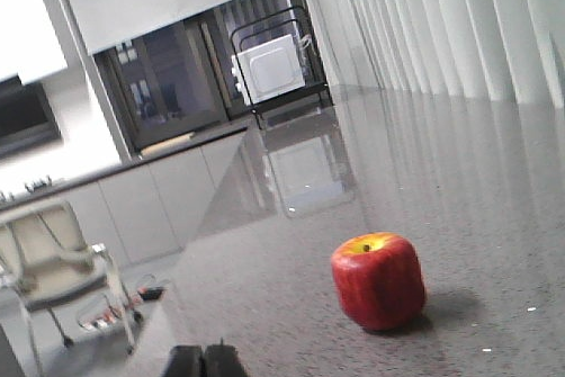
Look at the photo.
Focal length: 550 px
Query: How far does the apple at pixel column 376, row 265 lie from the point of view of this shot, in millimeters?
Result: About 393 millimeters from the camera.
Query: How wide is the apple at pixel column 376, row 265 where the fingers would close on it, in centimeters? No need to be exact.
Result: It measures about 6 centimeters.
